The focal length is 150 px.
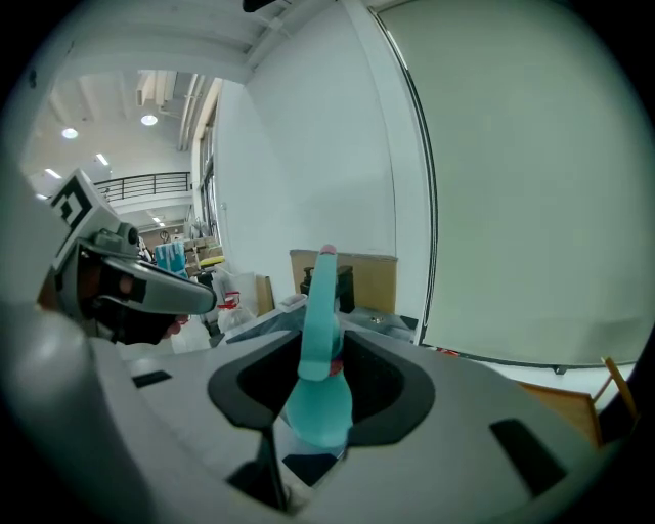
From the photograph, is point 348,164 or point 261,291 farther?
point 261,291

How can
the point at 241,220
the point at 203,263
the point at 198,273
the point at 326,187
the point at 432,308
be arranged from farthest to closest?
the point at 203,263, the point at 241,220, the point at 198,273, the point at 326,187, the point at 432,308

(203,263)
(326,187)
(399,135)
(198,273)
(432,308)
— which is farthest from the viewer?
(203,263)

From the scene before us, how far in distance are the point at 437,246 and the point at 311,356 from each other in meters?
0.582

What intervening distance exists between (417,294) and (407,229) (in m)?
0.218

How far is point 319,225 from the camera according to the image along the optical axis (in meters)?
0.715

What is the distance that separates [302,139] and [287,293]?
93.4 cm

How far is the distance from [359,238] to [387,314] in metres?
0.302

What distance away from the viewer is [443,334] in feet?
1.691

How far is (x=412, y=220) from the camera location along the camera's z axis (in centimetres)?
44.0

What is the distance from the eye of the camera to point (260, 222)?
42.68 inches

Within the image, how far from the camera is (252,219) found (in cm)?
116.7

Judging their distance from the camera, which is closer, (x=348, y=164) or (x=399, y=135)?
(x=399, y=135)

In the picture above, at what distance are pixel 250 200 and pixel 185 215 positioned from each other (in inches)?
188.75

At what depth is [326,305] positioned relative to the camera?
0.085 m

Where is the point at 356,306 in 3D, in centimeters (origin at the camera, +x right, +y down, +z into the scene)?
(11.8, 18.8, 60.2)

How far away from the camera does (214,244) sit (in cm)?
238.3

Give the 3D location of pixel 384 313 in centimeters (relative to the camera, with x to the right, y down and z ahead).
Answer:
(20.6, 19.6, 52.6)

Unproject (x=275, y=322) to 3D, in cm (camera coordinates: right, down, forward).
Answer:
(-20.4, 25.0, 57.1)

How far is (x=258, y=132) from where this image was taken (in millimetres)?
909

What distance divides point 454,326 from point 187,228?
5683 mm

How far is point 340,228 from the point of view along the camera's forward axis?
2.118 feet

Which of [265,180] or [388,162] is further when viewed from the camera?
[265,180]
